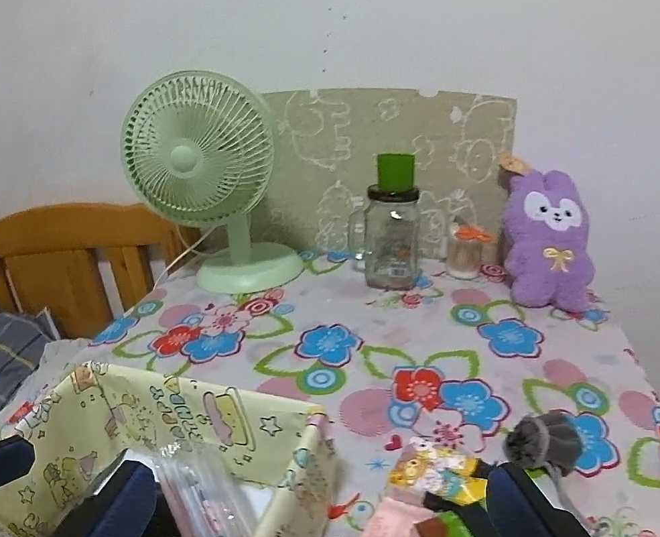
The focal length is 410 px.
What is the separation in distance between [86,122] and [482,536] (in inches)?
37.47

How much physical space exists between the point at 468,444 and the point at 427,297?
0.887 feet

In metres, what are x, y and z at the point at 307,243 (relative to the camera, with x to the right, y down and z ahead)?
(-0.039, -0.045, 0.746)

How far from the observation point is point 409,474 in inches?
10.05

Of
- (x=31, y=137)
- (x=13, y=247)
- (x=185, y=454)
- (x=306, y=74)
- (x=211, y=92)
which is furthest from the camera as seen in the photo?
(x=13, y=247)

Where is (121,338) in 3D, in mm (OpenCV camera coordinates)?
(-278, 84, 497)

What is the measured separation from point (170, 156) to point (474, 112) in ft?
1.470

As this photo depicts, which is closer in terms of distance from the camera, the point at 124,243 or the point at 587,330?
the point at 587,330

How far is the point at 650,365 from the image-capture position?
64.7 cm

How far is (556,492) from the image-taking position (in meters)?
0.251

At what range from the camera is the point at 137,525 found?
0.082m

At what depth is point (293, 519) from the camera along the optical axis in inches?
6.69

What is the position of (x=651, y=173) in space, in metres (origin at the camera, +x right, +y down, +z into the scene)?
(0.541, -0.193, 0.536)

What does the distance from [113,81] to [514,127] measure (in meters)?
0.737

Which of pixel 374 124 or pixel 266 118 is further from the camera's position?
pixel 374 124

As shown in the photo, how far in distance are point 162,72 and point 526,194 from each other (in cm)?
65.7

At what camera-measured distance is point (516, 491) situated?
0.085m

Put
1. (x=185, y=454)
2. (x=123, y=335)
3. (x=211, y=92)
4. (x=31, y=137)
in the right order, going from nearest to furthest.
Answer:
(x=185, y=454), (x=211, y=92), (x=123, y=335), (x=31, y=137)

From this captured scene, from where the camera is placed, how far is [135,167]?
1.691ft

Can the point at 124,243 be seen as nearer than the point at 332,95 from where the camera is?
No

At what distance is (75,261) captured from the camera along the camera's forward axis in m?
0.851

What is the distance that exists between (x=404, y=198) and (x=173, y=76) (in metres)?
0.335

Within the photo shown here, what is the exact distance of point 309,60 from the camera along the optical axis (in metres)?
0.620
